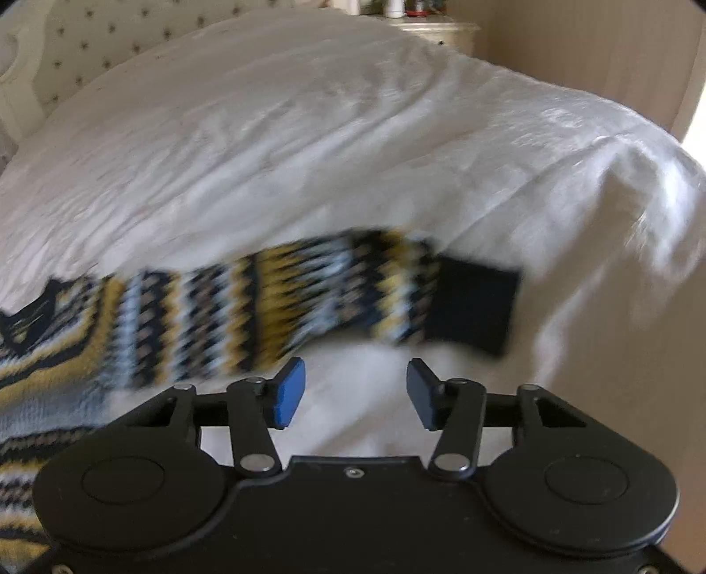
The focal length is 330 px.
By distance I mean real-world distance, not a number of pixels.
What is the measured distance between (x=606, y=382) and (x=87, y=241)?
62.8cm

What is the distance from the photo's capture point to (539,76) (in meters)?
1.124

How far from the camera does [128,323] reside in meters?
0.274

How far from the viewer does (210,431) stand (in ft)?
0.763

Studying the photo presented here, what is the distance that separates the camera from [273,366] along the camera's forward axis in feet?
0.820

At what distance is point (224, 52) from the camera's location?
2.519 feet

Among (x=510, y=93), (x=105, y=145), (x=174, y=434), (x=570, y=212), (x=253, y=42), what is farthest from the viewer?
(x=253, y=42)

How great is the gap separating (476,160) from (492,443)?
0.240 metres

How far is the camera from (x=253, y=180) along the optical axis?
1.320 feet

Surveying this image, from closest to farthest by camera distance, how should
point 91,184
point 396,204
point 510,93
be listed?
point 396,204 < point 510,93 < point 91,184

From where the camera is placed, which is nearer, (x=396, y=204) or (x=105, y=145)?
(x=396, y=204)

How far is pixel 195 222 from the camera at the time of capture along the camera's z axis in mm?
371

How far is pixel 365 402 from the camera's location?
0.772 ft

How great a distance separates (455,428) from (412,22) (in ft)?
4.921

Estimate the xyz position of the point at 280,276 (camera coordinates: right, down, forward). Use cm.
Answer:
(-6.3, -0.9, 28.2)

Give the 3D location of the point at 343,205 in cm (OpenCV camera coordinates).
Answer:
(-1.0, -8.1, 32.3)

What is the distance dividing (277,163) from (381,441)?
36.2 cm

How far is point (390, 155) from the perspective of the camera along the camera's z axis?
39.4 centimetres

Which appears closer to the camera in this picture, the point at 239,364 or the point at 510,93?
the point at 239,364

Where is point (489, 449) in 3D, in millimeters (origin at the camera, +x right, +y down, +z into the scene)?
(90, 107, 186)

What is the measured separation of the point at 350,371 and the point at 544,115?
0.340 metres

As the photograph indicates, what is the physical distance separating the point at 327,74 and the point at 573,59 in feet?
3.779
